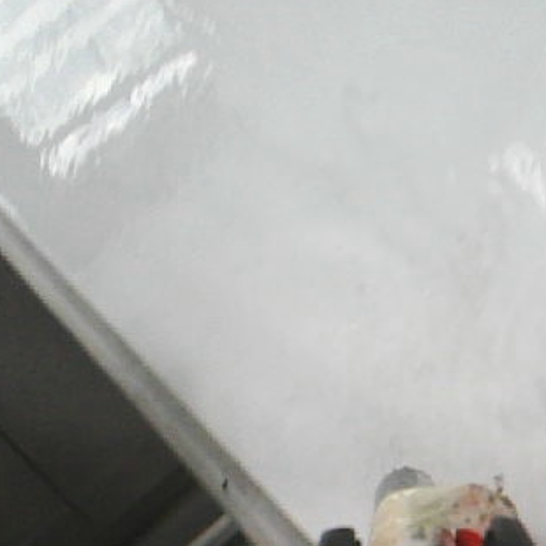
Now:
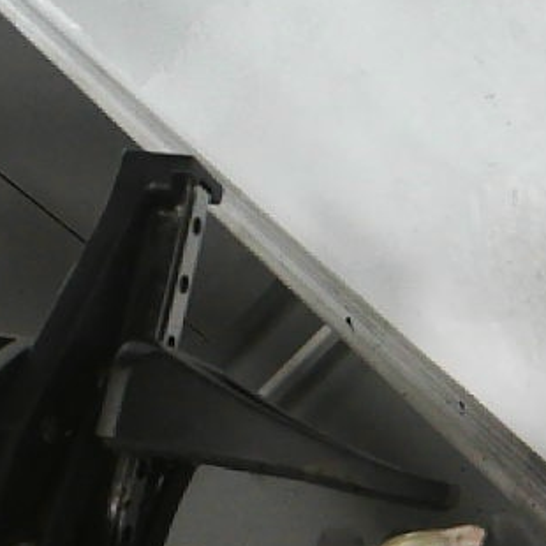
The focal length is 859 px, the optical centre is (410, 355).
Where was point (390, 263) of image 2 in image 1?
[266, 430]
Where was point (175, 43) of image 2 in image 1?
[103, 229]
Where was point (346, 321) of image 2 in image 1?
[222, 486]
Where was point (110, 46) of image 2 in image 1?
[44, 229]
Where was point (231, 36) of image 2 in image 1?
[153, 227]
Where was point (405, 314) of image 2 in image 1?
[275, 478]
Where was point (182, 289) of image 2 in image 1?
moved
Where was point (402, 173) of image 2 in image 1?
[284, 350]
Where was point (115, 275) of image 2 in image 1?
moved
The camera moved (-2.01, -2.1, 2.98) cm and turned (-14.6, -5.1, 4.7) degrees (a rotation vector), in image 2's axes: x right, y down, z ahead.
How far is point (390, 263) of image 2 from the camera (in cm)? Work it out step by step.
Same point in image 1: (266, 430)
Lens distortion: small
With the camera's turn undone = (266, 430) rotated by (14.6, 5.1, -4.7) degrees = (341, 219)
Disparity in x = 341 − 390 = -49 px
Pixels from centre = 341 − 410 = -69 px
Depth = (focal length × move right − pixels from centre × move ahead) / disparity = (859 × (-2.01) − (-69) × 2.98) / (-49) = (-1726.59 − (-205.62)) / (-49) = -1520.97 / (-49) = 31.0 cm
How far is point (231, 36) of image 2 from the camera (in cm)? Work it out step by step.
Same point in image 1: (153, 227)
Lens distortion: small
With the camera's turn undone = (153, 227) rotated by (14.6, 5.1, -4.7) degrees = (200, 16)
Disparity in x = 200 − 231 = -31 px
Pixels from centre = 200 − 410 = -210 px
Depth = (focal length × move right − pixels from centre × move ahead) / disparity = (859 × (-2.01) − (-210) × 2.98) / (-31) = (-1726.59 − (-625.8)) / (-31) = -1100.79 / (-31) = 35.5 cm
